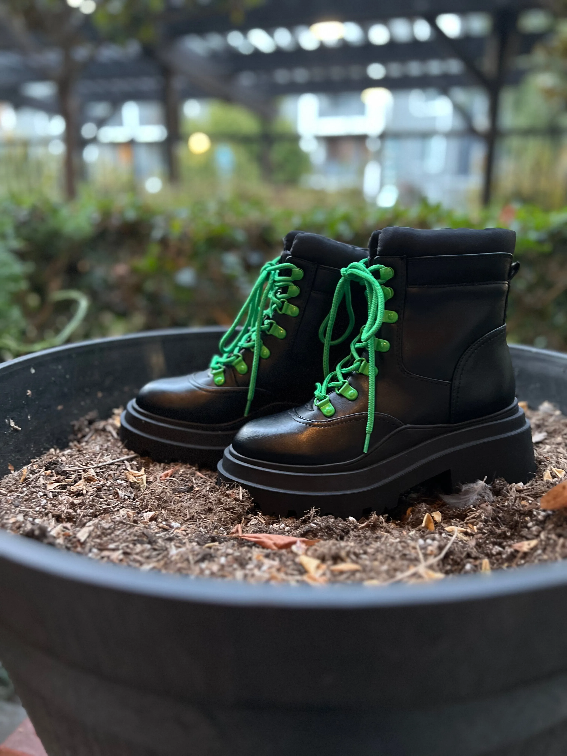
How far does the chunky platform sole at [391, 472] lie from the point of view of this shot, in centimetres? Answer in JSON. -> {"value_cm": 72.4}
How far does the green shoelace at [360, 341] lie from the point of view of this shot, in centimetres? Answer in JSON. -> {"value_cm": 75.8}
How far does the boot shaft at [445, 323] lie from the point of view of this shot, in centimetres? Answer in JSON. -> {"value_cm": 70.6}
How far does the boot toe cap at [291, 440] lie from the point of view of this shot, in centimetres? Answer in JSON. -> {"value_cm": 71.9}
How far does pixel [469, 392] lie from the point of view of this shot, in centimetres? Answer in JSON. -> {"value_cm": 73.2}
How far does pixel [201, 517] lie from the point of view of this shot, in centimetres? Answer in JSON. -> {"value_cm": 72.7}
